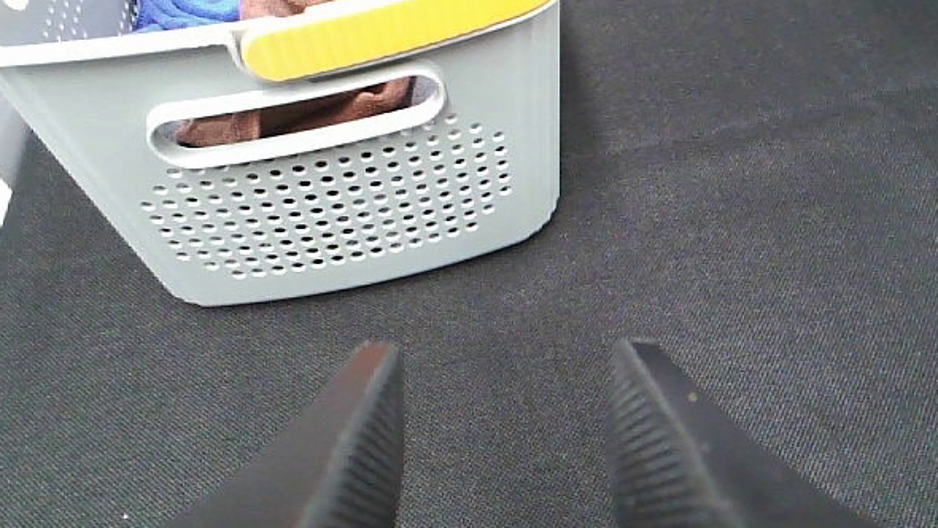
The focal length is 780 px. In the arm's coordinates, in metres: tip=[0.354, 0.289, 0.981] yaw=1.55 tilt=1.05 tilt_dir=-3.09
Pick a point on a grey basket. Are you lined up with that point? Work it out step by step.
Grey basket: pixel (347, 204)
Spot straight below the gripper: below the image
Offset right in the image ≈ -0.088 m
Offset up in the image ≈ 0.178 m
Image right, in the arm's axes = (cos(yaw), sin(yaw)) = (cos(1.55), sin(1.55)) = (0.021, 1.000)
Image up, in the arm's axes = (-sin(yaw), cos(yaw)) = (-1.000, 0.021)
Move = offset right × image right + offset up × image up = -0.088 × (0.021, 1.000) + 0.178 × (-1.000, 0.021) = (-0.180, -0.084) m
New position = tip + move = (0.354, 0.289) + (-0.180, -0.084) = (0.174, 0.205) m
Distance to move = √((-0.180)² + (-0.084)²) = 0.199 m
Lined up (within 0.02 m)? 0.199 ≥ 0.02, so no
